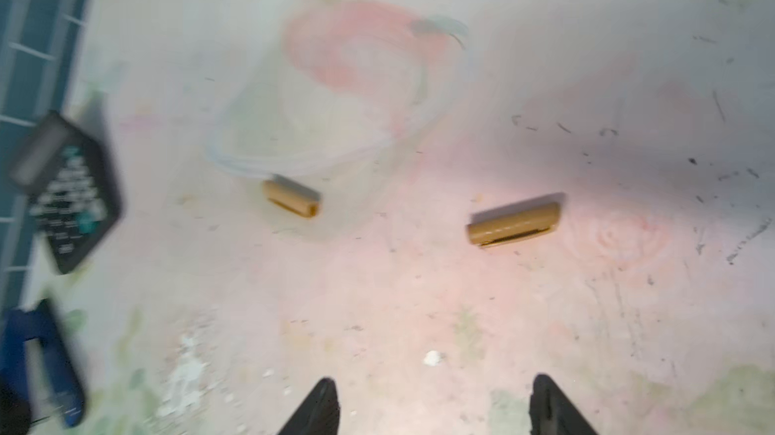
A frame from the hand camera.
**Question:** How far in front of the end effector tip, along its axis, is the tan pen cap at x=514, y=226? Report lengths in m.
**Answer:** Roughly 0.117 m

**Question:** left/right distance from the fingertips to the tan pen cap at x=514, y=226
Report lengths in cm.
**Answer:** Right by 5.5 cm

